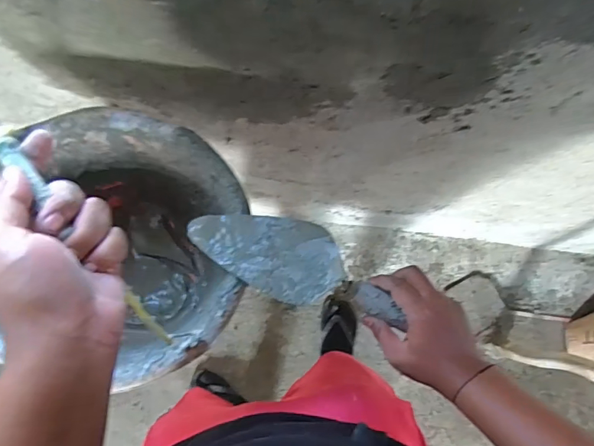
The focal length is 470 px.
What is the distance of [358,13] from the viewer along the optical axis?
0.432 m

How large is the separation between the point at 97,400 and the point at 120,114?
31.9 centimetres

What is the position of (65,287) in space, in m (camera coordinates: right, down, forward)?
(-0.130, 0.038, 0.259)

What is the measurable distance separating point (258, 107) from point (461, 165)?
36.1 centimetres

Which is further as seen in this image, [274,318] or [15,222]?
[274,318]

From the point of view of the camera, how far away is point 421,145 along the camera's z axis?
720 mm

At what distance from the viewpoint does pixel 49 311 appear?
0.249m

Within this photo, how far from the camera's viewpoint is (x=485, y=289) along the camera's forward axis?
1378 millimetres

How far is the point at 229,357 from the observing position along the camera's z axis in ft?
4.273

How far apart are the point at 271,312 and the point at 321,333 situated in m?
0.158

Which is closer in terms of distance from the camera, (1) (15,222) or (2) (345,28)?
(1) (15,222)

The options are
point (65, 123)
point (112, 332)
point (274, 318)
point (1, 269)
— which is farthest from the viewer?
point (274, 318)

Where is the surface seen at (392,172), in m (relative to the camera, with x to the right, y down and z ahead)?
(0.170, -0.084, 0.847)

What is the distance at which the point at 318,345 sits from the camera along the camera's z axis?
131.6cm

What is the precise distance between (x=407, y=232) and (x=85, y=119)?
102.0cm

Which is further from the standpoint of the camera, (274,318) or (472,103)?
(274,318)

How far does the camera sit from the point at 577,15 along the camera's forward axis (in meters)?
0.412

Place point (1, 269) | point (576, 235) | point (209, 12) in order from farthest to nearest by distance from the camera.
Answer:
point (576, 235), point (209, 12), point (1, 269)

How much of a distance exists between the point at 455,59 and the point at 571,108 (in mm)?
178

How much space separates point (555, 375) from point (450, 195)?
0.877 m

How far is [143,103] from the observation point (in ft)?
2.165

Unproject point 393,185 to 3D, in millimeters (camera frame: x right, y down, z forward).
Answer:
(189, -67, 926)

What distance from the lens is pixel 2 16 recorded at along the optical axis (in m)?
0.488
